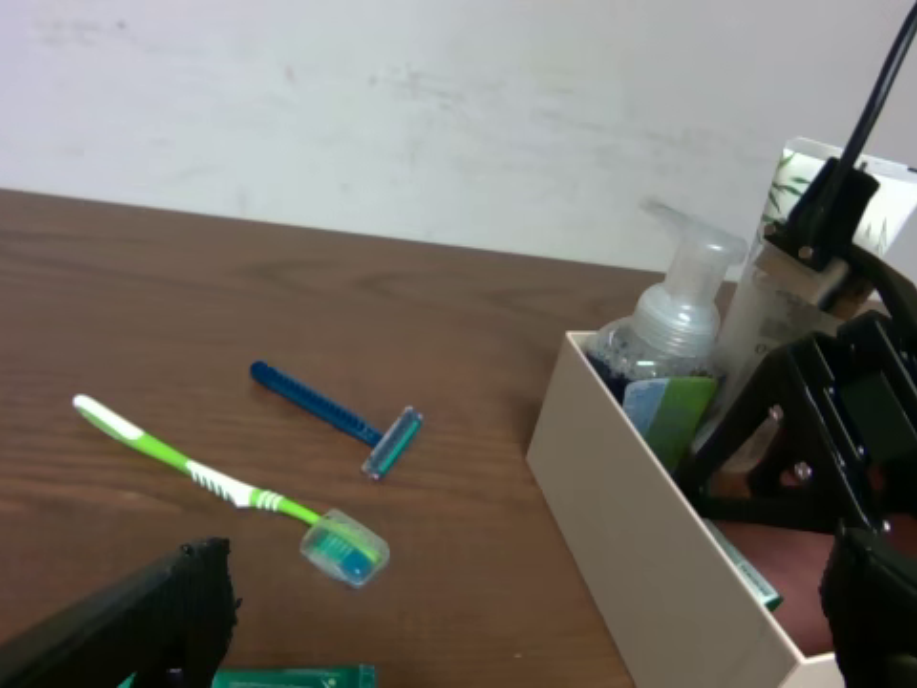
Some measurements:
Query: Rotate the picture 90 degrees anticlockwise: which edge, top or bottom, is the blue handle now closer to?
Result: bottom
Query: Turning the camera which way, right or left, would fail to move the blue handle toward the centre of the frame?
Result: right
